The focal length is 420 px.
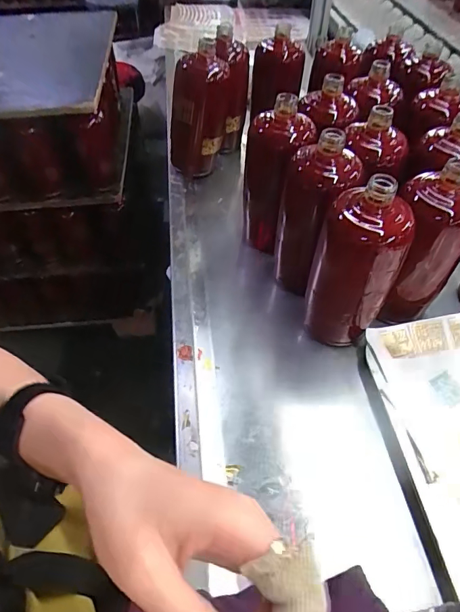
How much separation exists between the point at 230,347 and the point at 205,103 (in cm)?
42.6

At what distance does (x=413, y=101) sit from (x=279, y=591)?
0.61 m

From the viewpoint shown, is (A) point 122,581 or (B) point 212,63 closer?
(A) point 122,581

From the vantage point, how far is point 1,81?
2.796ft

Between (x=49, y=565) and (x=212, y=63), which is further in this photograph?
(x=212, y=63)

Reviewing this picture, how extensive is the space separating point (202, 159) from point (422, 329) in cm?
43.3

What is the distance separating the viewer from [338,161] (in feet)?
1.38

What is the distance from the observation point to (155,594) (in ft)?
0.59

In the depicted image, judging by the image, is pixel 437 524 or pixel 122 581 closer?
pixel 122 581

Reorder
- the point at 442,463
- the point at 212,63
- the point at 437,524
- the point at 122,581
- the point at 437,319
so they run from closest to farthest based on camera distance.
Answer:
the point at 122,581, the point at 437,524, the point at 442,463, the point at 437,319, the point at 212,63

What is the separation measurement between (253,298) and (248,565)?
15.12 inches

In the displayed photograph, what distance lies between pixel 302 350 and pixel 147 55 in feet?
6.22

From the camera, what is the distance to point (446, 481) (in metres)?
0.38

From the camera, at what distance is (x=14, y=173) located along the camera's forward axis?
893 millimetres

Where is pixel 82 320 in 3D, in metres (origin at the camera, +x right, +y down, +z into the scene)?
(-0.433, 0.043, 1.240)

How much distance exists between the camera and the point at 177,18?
4.214ft

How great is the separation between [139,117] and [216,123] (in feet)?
5.06

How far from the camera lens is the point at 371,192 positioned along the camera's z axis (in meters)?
0.37

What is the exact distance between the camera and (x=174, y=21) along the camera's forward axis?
1.31m

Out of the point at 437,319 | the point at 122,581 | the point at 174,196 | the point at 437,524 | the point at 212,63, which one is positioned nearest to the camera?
the point at 122,581

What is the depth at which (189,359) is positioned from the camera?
46.3 cm

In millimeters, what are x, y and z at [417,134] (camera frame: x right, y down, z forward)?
(236, -216, 530)

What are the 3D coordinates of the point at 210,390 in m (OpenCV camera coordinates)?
(-0.021, 0.089, 0.443)
